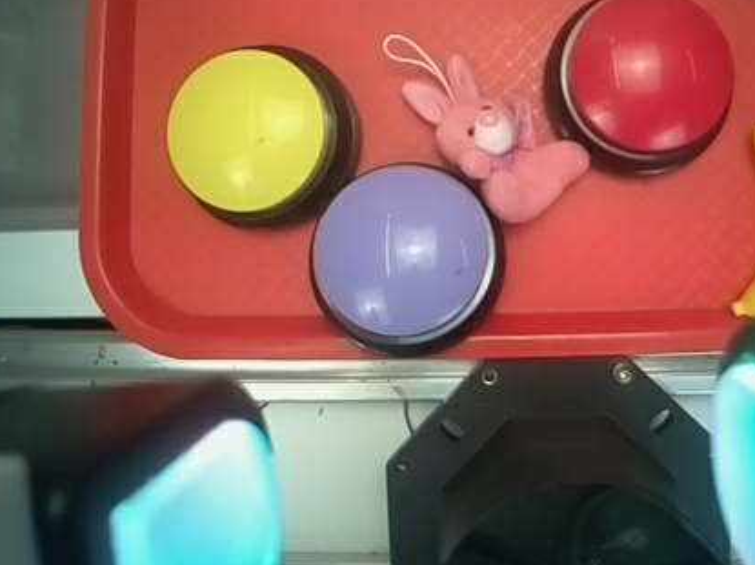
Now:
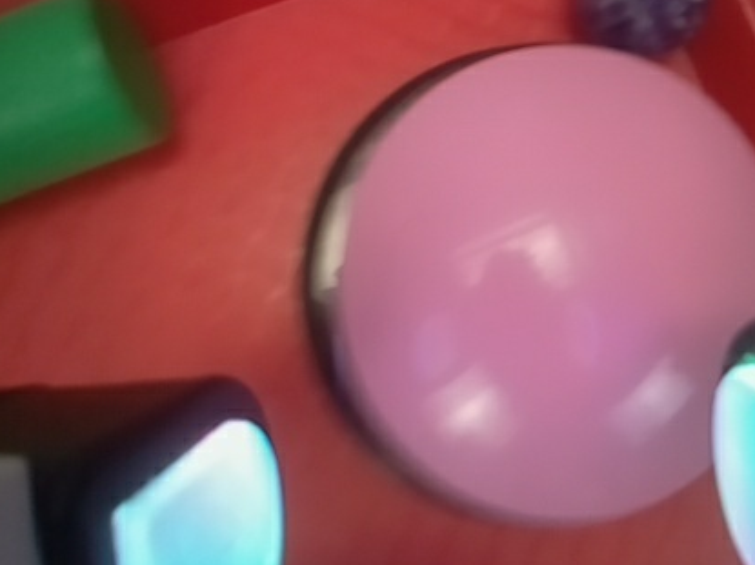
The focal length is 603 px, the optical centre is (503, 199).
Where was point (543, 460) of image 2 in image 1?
out of view
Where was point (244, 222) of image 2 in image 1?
out of view
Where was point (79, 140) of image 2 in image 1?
out of view
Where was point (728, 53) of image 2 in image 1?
out of view
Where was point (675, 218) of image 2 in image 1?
out of view
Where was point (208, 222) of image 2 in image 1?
out of view
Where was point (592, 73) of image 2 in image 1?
out of view
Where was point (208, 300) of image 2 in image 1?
out of view
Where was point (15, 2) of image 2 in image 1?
out of view
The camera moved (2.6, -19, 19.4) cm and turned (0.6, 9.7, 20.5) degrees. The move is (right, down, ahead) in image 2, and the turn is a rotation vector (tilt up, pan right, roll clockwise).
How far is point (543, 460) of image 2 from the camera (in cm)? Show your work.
Match in image 1: out of view, so can't triangulate
Depth by eye ≈ 8.2 cm
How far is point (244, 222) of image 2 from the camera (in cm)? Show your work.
Match in image 1: out of view, so can't triangulate
Depth by eye ≈ 11.6 cm
